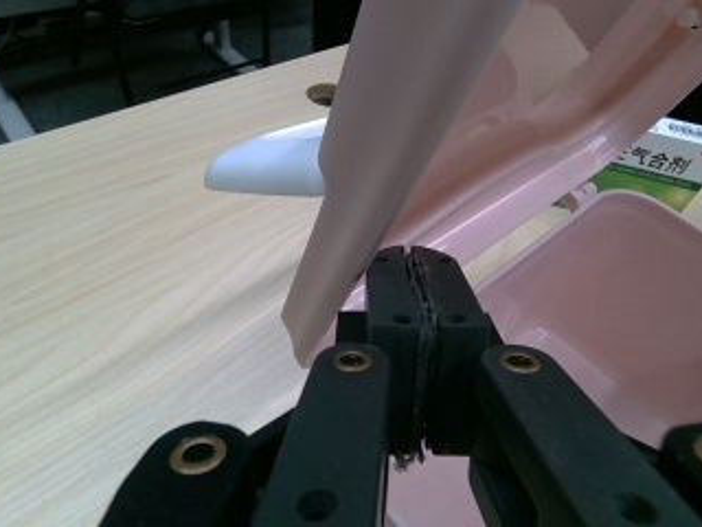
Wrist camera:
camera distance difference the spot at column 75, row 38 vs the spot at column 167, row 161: 114.0 cm
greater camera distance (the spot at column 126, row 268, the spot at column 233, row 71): the spot at column 233, row 71
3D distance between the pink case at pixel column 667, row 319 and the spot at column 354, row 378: 26.7 cm
